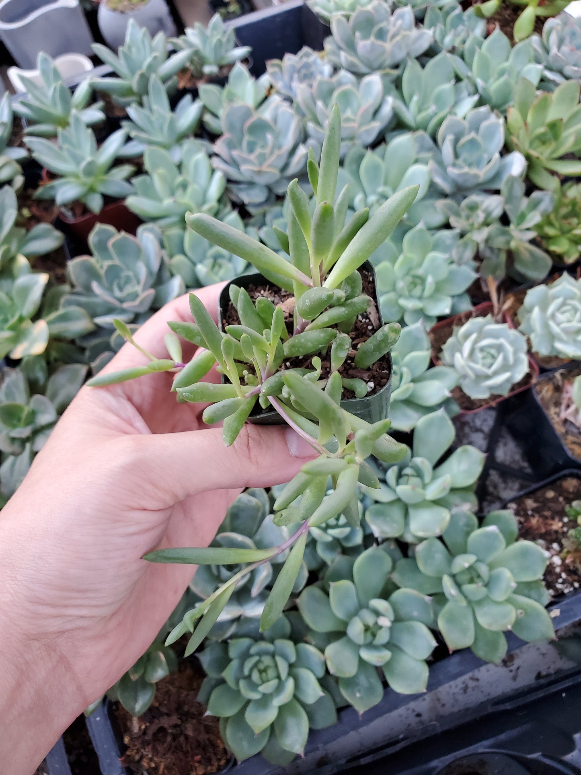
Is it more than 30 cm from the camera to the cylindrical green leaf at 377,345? No.
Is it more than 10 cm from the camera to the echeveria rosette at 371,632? Yes.
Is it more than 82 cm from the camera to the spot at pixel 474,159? No.
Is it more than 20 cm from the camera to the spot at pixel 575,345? Yes.
